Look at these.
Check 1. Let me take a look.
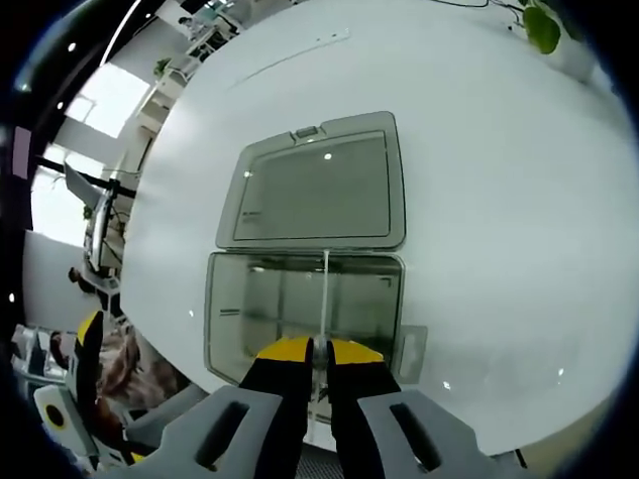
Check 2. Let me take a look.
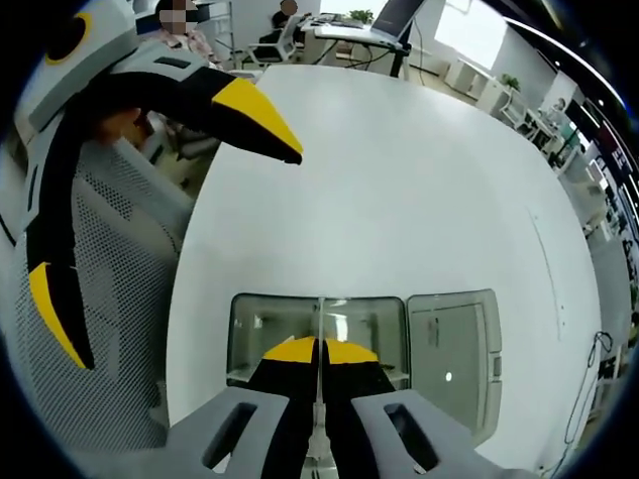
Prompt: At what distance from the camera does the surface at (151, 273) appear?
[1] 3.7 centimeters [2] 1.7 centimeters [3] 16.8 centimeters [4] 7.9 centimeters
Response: 3

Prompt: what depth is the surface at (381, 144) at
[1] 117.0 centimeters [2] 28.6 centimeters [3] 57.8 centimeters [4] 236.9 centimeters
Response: 2

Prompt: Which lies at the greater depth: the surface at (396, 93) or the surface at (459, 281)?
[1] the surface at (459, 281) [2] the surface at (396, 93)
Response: 2

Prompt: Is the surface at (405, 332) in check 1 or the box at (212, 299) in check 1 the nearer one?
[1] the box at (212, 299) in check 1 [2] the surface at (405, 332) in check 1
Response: 2

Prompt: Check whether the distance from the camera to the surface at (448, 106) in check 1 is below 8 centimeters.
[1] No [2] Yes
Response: 1

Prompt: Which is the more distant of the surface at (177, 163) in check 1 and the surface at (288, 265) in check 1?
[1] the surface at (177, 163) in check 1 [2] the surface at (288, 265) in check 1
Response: 1

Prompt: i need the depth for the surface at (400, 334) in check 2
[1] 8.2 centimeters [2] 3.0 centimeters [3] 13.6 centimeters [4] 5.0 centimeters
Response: 3

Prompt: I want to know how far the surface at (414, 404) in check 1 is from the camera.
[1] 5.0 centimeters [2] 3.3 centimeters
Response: 1

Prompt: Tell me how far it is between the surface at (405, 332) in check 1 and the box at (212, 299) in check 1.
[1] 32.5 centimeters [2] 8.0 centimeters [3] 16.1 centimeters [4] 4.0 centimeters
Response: 3

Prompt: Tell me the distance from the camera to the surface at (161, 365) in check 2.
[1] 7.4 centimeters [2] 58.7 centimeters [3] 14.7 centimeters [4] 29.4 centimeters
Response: 3

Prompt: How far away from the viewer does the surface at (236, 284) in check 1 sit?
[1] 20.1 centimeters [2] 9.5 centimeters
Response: 1

